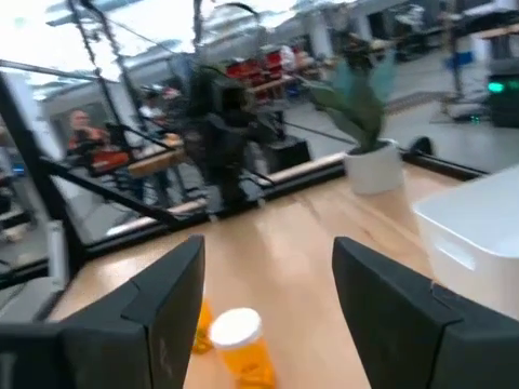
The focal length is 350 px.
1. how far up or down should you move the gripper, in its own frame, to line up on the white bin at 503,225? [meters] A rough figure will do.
Down 0.11 m.
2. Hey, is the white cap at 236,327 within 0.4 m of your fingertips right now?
Yes.
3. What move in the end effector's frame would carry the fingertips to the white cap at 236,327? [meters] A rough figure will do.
Left 0.01 m, down 0.15 m, forward 0.14 m.
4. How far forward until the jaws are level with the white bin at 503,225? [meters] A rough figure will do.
0.25 m.
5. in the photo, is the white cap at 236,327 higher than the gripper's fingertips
No.
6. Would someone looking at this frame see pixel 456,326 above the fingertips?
No.
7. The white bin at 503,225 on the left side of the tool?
No.
